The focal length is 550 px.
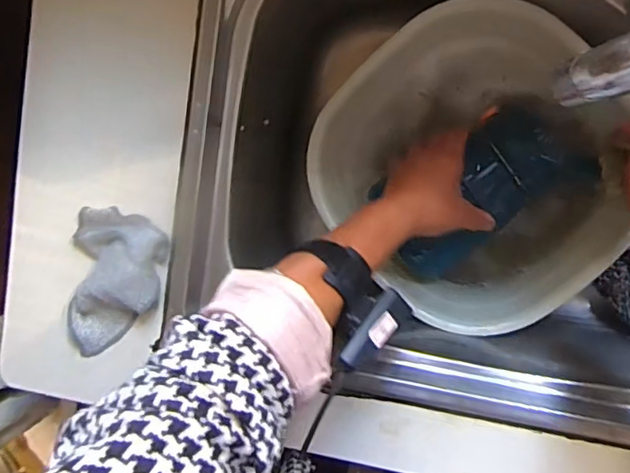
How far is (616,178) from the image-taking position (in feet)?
1.473

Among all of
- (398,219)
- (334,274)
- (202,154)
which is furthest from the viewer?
(202,154)

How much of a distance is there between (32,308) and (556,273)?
0.514 metres

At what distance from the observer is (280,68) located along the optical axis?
0.548m

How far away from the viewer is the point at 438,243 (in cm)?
55.4

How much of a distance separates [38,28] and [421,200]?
37.5cm

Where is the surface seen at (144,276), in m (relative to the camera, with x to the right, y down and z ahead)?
(-0.147, 0.033, 0.506)

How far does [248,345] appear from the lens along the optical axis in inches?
13.17

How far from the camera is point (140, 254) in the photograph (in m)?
0.499

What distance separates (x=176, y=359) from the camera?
32.0 cm

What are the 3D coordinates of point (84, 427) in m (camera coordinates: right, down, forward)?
(-0.115, 0.095, 0.299)

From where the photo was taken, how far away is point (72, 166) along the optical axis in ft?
1.747

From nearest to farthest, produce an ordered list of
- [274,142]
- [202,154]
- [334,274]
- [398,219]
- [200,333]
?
[200,333] → [334,274] → [398,219] → [202,154] → [274,142]

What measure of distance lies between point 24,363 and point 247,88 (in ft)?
1.131

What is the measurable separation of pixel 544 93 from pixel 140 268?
41.5 cm

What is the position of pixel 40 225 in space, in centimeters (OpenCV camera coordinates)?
(-25.3, -1.2, 54.3)

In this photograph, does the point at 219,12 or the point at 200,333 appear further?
the point at 219,12

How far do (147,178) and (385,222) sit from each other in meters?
0.231

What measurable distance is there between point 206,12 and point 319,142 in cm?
16.3

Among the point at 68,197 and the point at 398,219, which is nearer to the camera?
the point at 398,219

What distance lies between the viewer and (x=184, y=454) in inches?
11.11

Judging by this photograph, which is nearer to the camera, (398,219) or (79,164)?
(398,219)

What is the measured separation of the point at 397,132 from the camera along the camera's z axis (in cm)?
59.5
